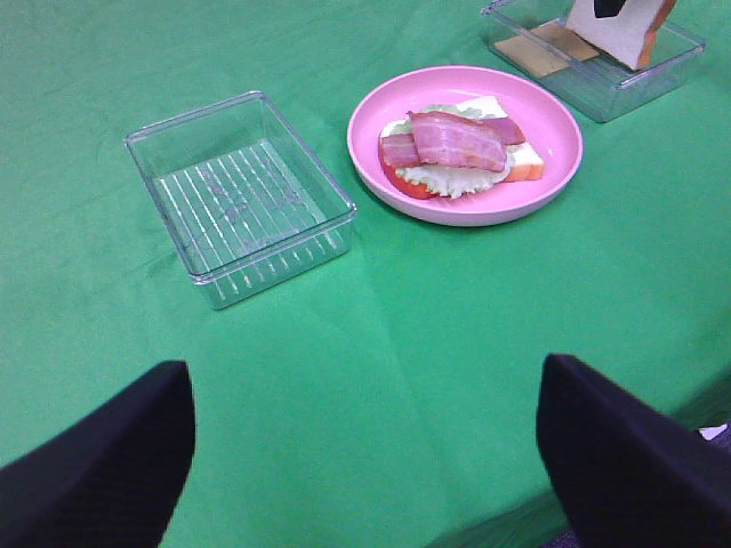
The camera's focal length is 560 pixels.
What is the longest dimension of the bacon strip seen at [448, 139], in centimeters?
8 centimeters.
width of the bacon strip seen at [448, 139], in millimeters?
45 millimeters.
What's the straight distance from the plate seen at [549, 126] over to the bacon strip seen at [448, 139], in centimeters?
13 centimeters.
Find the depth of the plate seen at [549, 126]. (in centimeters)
54 centimeters.
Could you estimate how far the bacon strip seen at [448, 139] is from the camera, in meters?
0.47 meters.
